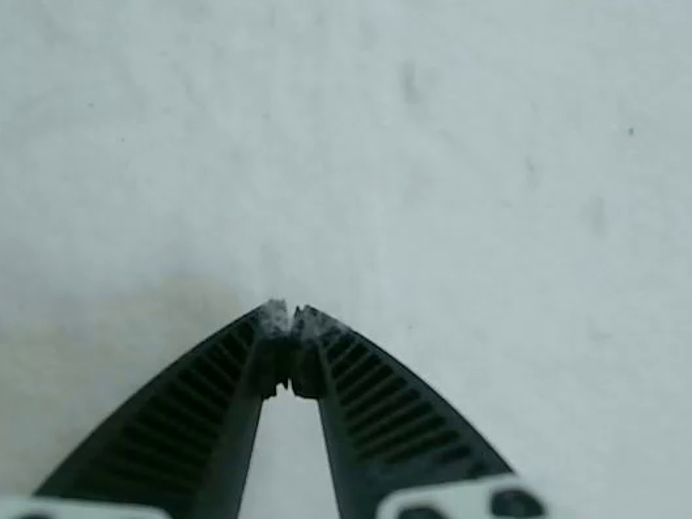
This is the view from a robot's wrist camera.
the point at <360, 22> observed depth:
15.7 cm
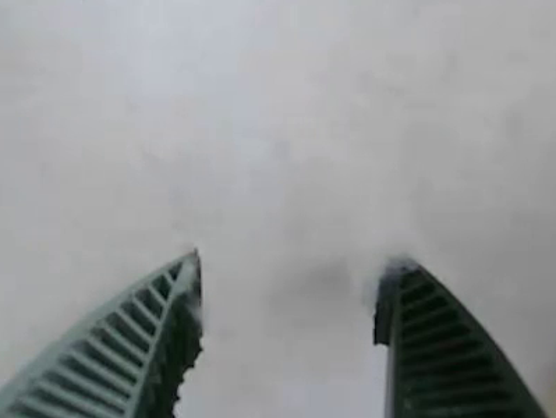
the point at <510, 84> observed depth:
12.8 cm
